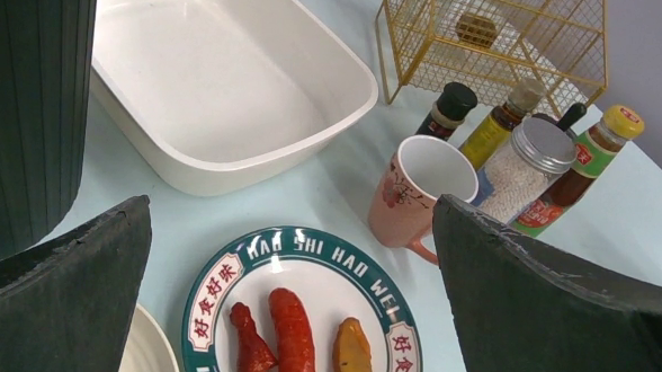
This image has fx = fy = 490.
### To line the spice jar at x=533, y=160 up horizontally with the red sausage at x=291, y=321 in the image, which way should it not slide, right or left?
Right

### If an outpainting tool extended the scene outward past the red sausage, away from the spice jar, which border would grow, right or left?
Left

